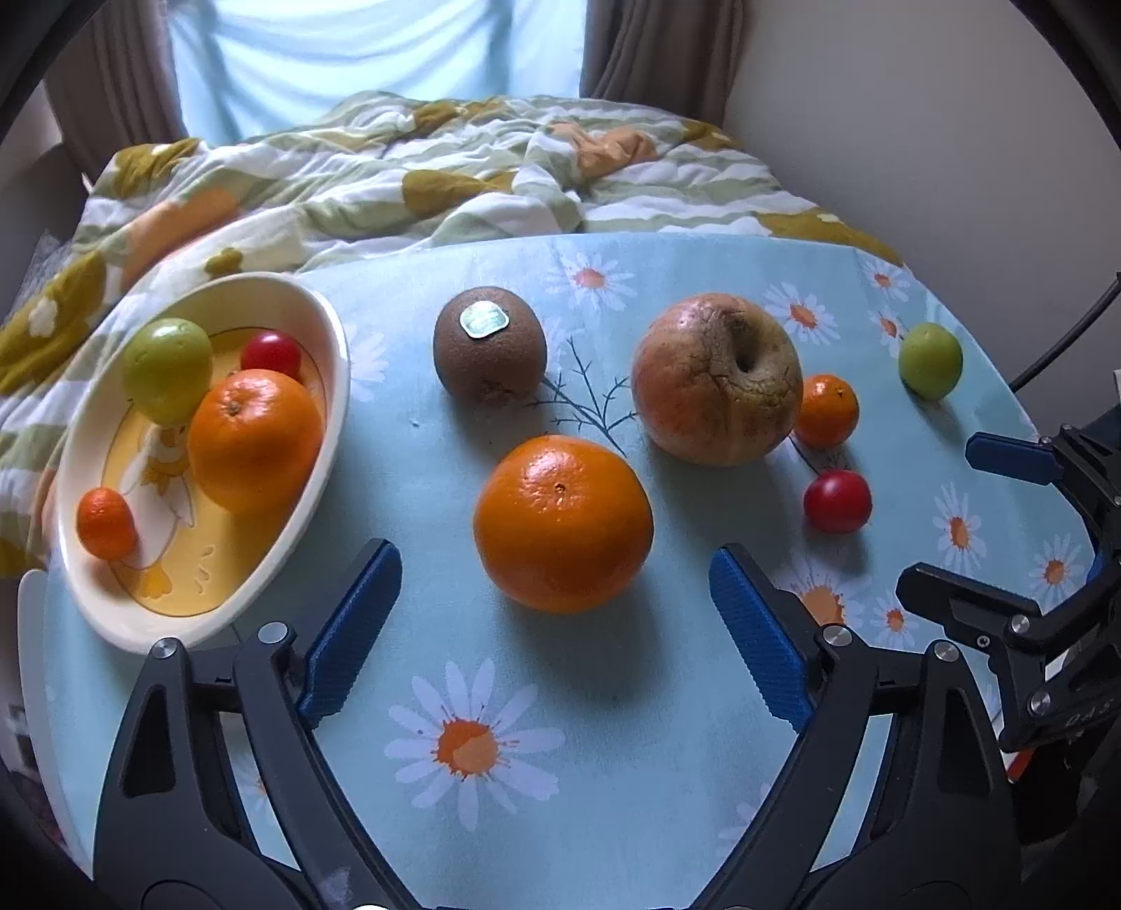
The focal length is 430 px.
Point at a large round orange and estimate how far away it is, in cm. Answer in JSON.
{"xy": [562, 516], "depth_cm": 11.9}
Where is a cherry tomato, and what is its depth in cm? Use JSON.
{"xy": [838, 500], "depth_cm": 15.7}
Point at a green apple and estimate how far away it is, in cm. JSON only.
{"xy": [928, 383], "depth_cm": 21.0}
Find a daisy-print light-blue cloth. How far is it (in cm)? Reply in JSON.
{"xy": [523, 759], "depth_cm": 11.9}
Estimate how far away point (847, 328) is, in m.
0.252
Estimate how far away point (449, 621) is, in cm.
14.4
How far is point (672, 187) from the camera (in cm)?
69.6
